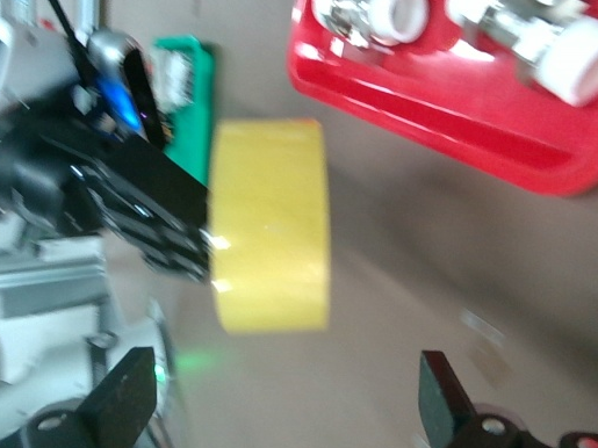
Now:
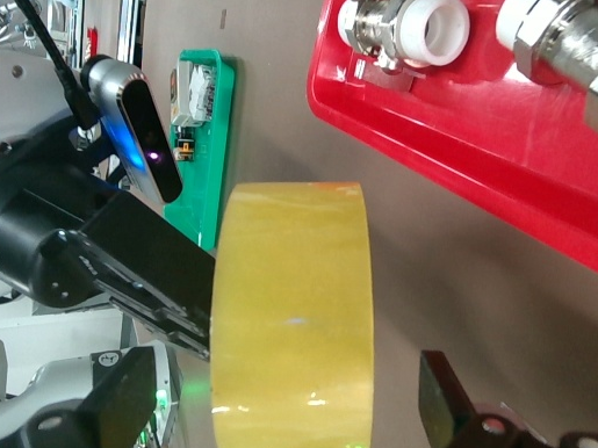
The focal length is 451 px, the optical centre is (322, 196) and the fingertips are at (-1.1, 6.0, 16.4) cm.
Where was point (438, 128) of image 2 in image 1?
[405, 94]
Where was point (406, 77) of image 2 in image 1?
[376, 52]
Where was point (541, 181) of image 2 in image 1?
[489, 130]
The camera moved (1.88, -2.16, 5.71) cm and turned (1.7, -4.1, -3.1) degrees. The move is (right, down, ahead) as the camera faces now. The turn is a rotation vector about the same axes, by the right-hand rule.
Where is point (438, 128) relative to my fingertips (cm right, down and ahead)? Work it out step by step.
Same point in image 1: (405, 94)
Lens distortion: small
With the camera's turn undone = (405, 94) rotated by (-1.7, 4.1, 3.1) degrees = (443, 112)
Disparity in y = 112 − 128 = -16 px
Pixels from centre = 112 − 196 = -84 px
Depth = (focal length × move down − pixels from centre × move ahead) / disparity = (451 × (-2.16) − (-84) × 5.71) / (-16) = (-974.16 − (-479.64)) / (-16) = -494.52 / (-16) = 30.9 cm
Right of the camera = (x − centre x) × depth / focal length = (438 − 322) × 30.9 / 451 = 7.9 cm
Down from the camera = (y − centre y) × depth / focal length = (128 − 196) × 30.9 / 451 = -4.7 cm
From the fingertips = (right, down, depth) − fingertips = (7.9, -4.7, 30.9) − (-1.1, 6.0, 16.4) = (9.0, -10.7, 14.5) cm
Would the fingertips close on that exact spot? no
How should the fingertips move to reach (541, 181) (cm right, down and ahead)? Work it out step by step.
Same point in image 1: (489, 130)
Lens distortion: small
With the camera's turn undone = (489, 130) rotated by (-1.7, 4.1, 3.1) degrees = (529, 152)
Disparity in y = 152 − 181 = -29 px
Pixels from centre = 152 − 196 = -44 px
Depth = (focal length × move down − pixels from centre × move ahead) / disparity = (451 × (-2.16) − (-44) × 5.71) / (-29) = (-974.16 − (-251.24)) / (-29) = -722.92 / (-29) = 24.9 cm
Right of the camera = (x − centre x) × depth / focal length = (541 − 322) × 24.9 / 451 = 12.1 cm
Down from the camera = (y − centre y) × depth / focal length = (181 − 196) × 24.9 / 451 = -0.8 cm
From the fingertips = (right, down, depth) − fingertips = (12.1, -0.8, 24.9) − (-1.1, 6.0, 16.4) = (13.2, -6.8, 8.5) cm
Would the fingertips close on that exact spot? no
